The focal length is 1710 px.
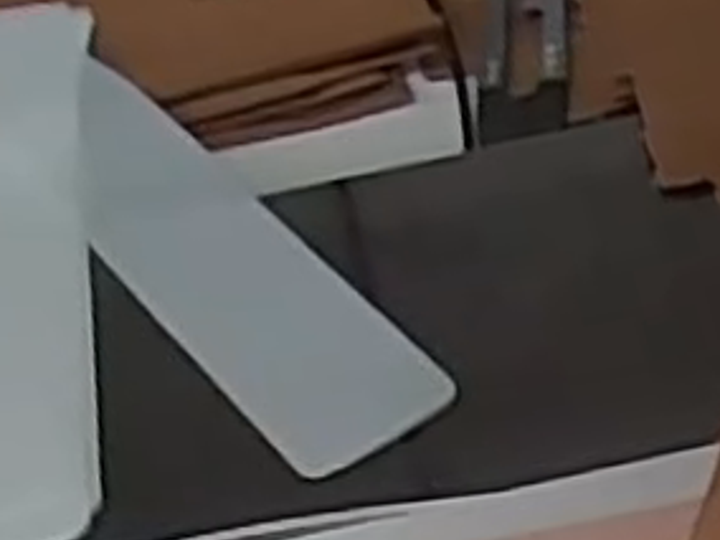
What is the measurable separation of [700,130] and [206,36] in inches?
5.40

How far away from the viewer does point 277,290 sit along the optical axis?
356mm

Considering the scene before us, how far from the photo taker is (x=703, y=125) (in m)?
0.380

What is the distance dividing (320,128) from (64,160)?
66 millimetres

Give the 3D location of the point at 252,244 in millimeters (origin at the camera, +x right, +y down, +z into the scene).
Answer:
(-23, -5, 366)

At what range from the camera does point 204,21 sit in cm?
45.3

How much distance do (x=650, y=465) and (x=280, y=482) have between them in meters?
0.070

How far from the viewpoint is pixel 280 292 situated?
355 mm

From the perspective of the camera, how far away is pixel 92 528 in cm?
31.9

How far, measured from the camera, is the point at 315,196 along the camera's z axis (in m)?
0.383

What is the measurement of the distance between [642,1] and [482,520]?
161 millimetres

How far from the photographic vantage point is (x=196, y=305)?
0.354 m

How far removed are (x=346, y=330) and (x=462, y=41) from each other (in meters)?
0.117

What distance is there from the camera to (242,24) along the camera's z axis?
45.0cm

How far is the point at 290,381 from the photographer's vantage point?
0.335 m

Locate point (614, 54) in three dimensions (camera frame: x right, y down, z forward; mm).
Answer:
(61, -52, 407)

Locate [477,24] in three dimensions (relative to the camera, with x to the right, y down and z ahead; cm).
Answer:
(3.0, -6.3, 43.9)
